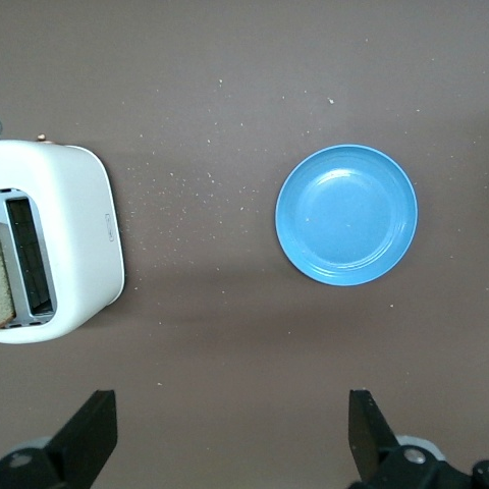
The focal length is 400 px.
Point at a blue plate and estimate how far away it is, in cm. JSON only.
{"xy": [347, 213], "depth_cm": 56.7}
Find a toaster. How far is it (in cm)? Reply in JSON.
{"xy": [44, 191], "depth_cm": 40.7}
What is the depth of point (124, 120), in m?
0.549
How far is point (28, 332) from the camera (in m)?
0.428
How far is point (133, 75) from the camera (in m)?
0.539
